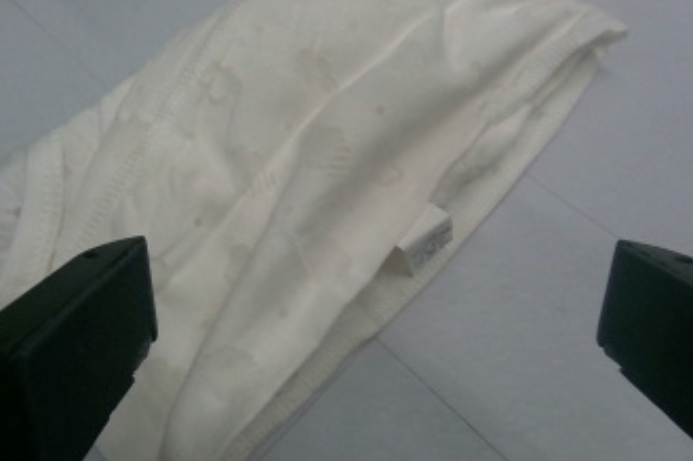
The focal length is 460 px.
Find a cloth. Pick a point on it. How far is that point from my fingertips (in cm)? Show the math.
Where the fingertips would meet: at (368, 257), depth ≈ 11.2 cm
Cloth: at (359, 99), depth ≈ 14.7 cm
Ahead = object depth − fingertip depth = 14.7 − 11.2 = 3.5 cm
Right of the fingertips ≈ 0.0 cm
Down from the fingertips ≈ -4.9 cm
Straight-line distance = √(ahead² + right² + down²) = √(3.5² + 0.0² + (-4.9)²) = 6.0 cm
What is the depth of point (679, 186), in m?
0.18
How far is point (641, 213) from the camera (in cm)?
17.8
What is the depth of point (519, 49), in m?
0.18
